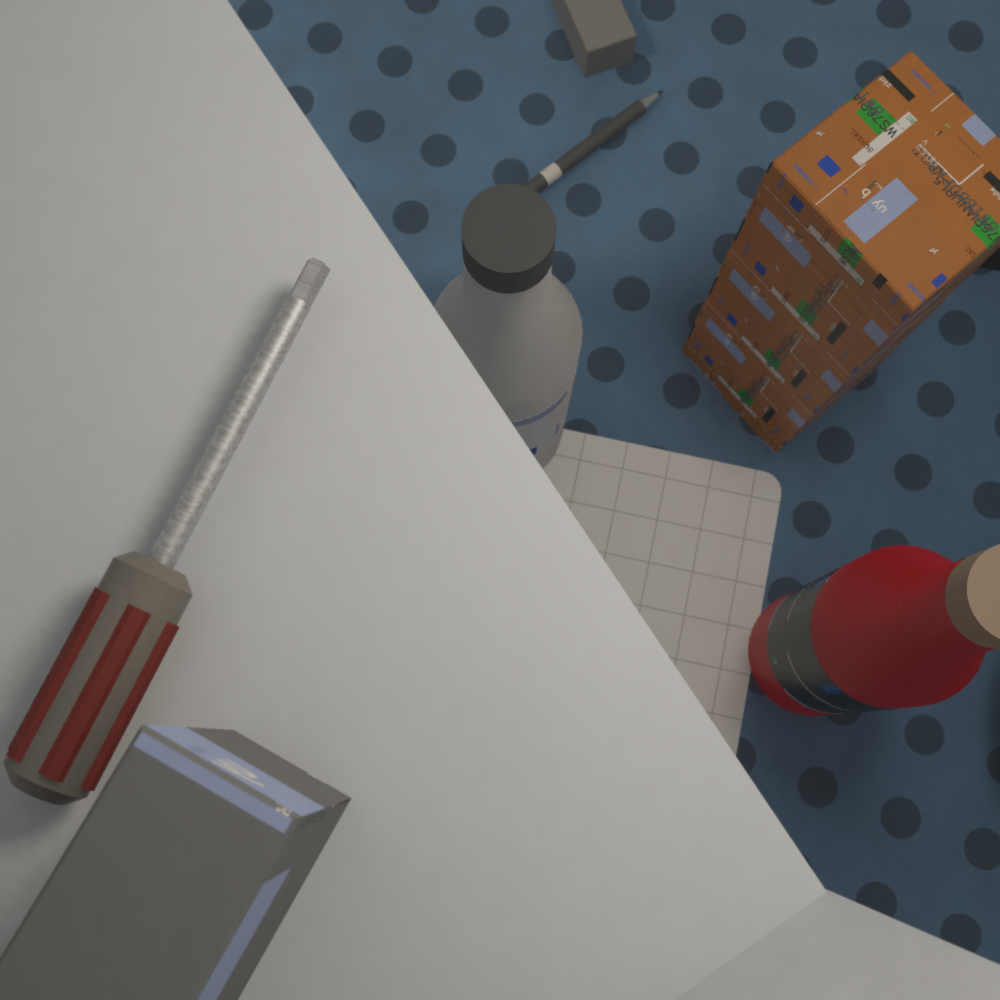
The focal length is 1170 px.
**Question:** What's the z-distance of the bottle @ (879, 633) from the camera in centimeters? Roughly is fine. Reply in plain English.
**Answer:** Depth: 41 cm.

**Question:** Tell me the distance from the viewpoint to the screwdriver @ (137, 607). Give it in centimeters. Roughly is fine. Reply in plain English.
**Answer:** The depth is 23 cm.

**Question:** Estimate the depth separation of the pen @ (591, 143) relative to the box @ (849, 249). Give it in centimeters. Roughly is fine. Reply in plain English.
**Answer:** The pen @ (591, 143) sits 21 cm further back.

